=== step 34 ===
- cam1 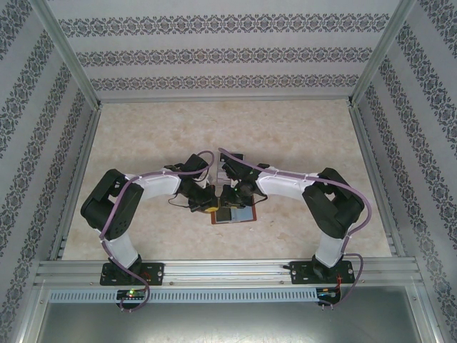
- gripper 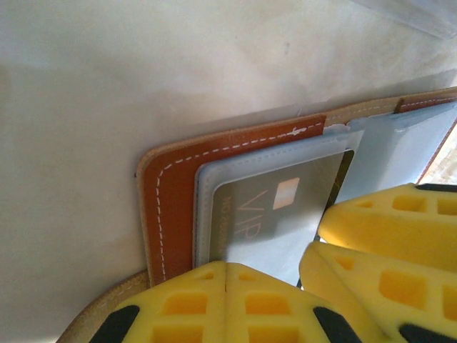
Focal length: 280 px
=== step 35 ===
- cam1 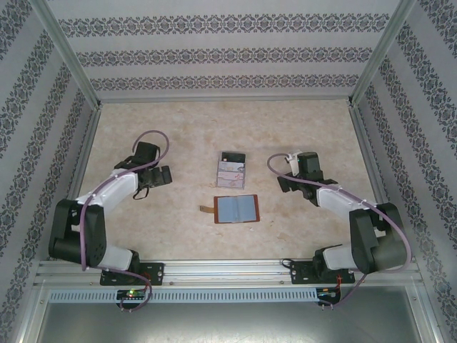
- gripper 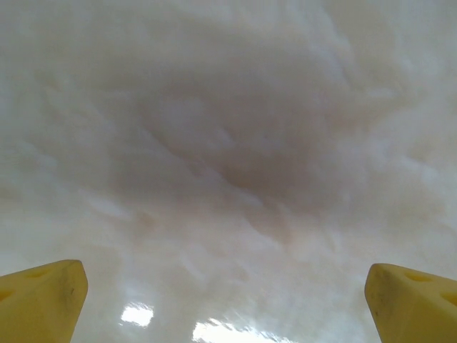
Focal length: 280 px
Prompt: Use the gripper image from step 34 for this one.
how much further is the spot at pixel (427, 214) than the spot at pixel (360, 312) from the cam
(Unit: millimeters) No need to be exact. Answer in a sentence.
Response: Depth-wise, the spot at pixel (427, 214) exceeds the spot at pixel (360, 312) by 25 mm.

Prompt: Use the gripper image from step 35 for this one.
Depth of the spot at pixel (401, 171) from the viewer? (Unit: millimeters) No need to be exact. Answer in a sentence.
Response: The distance between the lens and the spot at pixel (401, 171) is 144 mm.

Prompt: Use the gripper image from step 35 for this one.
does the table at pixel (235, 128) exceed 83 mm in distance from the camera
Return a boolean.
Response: true

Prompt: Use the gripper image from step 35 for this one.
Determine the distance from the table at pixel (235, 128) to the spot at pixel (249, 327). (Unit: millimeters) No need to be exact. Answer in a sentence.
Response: The table at pixel (235, 128) and the spot at pixel (249, 327) are 102 mm apart.

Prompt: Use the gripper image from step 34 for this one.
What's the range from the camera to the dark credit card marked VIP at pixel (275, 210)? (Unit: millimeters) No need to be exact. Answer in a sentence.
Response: From the look of it, the dark credit card marked VIP at pixel (275, 210) is 91 mm from the camera.

